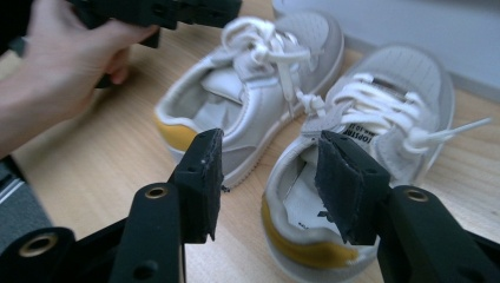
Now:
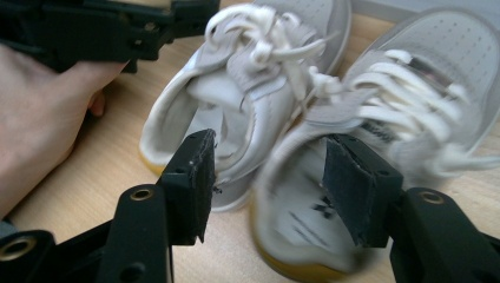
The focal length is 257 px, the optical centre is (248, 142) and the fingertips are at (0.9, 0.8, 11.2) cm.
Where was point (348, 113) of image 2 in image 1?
[333, 122]
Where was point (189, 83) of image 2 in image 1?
[204, 76]
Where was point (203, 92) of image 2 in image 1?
[213, 85]
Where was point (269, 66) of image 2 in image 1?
[265, 65]
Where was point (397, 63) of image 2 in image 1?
[363, 82]
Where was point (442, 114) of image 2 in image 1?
[405, 114]
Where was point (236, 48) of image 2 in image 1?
[243, 51]
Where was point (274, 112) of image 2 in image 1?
[264, 103]
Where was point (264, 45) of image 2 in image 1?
[262, 47]
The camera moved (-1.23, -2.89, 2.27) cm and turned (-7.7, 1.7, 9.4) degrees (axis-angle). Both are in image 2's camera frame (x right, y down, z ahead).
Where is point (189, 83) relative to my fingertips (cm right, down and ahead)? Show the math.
Match in image 1: (204, 76)
Lens distortion: small
Corrected for the turn = (204, 76) rotated by (7.7, -1.7, -9.4) degrees = (180, 47)
Parallax in y = 47 - 83 = -36 px
Pixels from centre = 47 - 142 = -95 px
Depth = (focal length · move down - pixels from centre · move ahead) / parallax = (257 · (-2.89) - (-95) · 2.27) / (-36) = (-742.73 - (-215.65)) / (-36) = -527.08 / (-36) = 14.6 cm
Right of the camera = (x - centre x) · depth / focal length = (189 - 248) · 14.6 / 257 = -3.4 cm
Down from the camera = (y - centre y) · depth / focal length = (83 - 142) · 14.6 / 257 = -3.4 cm
From the fingertips = (right, down, depth) - fingertips = (-3.4, -3.4, 14.6) - (0.9, 0.8, 11.2) = (-4.3, -4.2, 3.4) cm
Would the fingertips close on that exact spot? no
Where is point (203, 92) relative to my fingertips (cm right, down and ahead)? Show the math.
Match in image 1: (213, 85)
Lens distortion: small
Corrected for the turn = (213, 85) rotated by (7.7, -1.7, -9.4) degrees = (192, 55)
Parallax in y = 55 - 92 = -37 px
Pixels from centre = 55 - 142 = -87 px
Depth = (focal length · move down - pixels from centre · move ahead) / parallax = (257 · (-2.89) - (-87) · 2.27) / (-37) = (-742.73 - (-197.49)) / (-37) = -545.24 / (-37) = 14.7 cm
Right of the camera = (x - centre x) · depth / focal length = (203 - 248) · 14.7 / 257 = -2.6 cm
Down from the camera = (y - centre y) · depth / focal length = (92 - 142) · 14.7 / 257 = -2.9 cm
From the fingertips = (right, down, depth) - fingertips = (-2.6, -2.9, 14.7) - (0.9, 0.8, 11.2) = (-3.5, -3.7, 3.5) cm
Would the fingertips close on that exact spot? no
